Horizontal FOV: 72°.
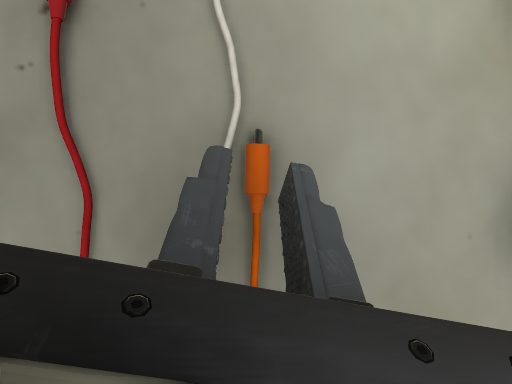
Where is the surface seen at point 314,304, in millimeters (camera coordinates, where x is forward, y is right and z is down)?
(67, 11, 21)

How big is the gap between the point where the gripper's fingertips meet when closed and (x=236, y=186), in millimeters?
54

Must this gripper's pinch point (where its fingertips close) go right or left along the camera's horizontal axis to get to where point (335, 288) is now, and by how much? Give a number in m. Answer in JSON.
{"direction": "right", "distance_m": 0.020}

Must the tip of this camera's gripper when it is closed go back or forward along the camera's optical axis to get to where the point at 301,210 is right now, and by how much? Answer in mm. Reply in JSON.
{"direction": "back", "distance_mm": 34}

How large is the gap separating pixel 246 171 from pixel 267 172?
0.01 metres

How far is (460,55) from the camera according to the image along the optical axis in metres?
0.22

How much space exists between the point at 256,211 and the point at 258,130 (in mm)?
45

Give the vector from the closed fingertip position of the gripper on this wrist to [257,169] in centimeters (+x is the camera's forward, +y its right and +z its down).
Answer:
(4.0, 0.1, -0.5)

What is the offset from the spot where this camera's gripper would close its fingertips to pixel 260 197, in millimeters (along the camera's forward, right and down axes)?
(44, 2, 10)

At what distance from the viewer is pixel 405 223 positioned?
21.8 centimetres

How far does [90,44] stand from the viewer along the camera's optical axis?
7.69 inches

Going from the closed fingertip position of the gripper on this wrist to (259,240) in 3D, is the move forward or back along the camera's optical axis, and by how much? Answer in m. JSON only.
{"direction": "forward", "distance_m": 0.047}

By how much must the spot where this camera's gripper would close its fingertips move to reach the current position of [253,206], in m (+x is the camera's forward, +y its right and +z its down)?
(0.044, -0.002, 0.015)

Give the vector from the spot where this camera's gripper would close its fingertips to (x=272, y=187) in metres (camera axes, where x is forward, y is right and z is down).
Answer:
(0.056, 0.010, 0.005)

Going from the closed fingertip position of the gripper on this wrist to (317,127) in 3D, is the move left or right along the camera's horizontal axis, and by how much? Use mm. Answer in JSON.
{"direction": "right", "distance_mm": 37}

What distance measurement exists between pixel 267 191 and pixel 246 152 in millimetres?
25

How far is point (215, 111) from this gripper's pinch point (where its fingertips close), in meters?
0.07

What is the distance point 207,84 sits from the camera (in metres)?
0.20

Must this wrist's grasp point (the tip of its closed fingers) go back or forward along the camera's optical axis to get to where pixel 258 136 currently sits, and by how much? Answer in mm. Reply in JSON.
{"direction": "forward", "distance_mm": 45}

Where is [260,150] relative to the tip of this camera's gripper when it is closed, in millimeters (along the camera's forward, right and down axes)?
(41, 2, -15)
